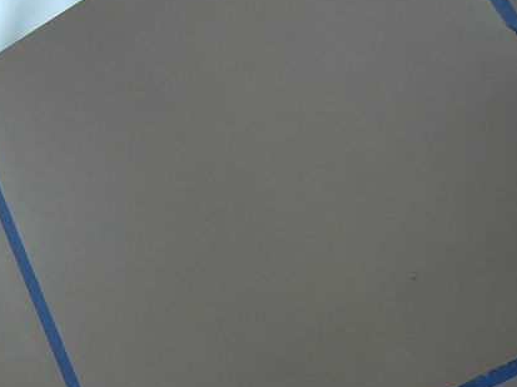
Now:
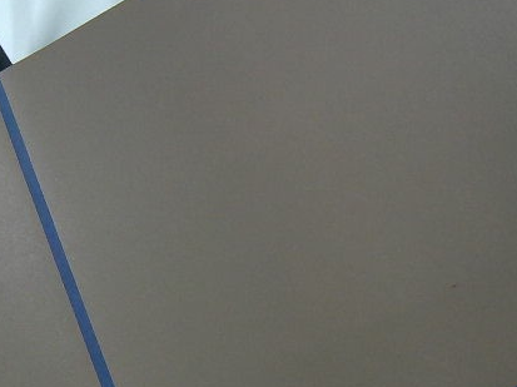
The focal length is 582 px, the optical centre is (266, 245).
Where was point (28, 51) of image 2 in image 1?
out of view
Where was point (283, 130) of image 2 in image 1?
[242, 128]
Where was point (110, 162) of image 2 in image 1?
[71, 164]
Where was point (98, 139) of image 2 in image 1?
[58, 142]
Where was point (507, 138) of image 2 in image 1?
[463, 128]
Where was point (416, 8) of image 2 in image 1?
[370, 1]
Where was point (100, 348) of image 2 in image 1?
[66, 352]
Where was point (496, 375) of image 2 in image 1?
[458, 364]
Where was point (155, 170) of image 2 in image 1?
[116, 172]
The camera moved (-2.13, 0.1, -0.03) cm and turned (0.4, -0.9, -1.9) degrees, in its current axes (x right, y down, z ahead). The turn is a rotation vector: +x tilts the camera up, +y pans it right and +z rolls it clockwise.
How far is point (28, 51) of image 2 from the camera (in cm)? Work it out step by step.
In image 1: out of view, so can't triangulate
Estimated depth: about 61.5 cm
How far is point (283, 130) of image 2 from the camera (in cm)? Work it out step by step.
In image 1: (242, 128)
Lens distortion: small
Without the rotation = (242, 128) rotated by (-0.4, 0.9, 1.9) degrees = (255, 132)
Disparity in x = 255 - 283 = -28 px
Pixels from centre = 255 - 266 = -11 px
Depth = (focal length * move right - pixels from centre * move ahead) / disparity = (582 * (-2.13) - (-11) * (-0.03)) / (-28) = (-1239.66 - 0.33) / (-28) = -1239.99 / (-28) = 44.3 cm
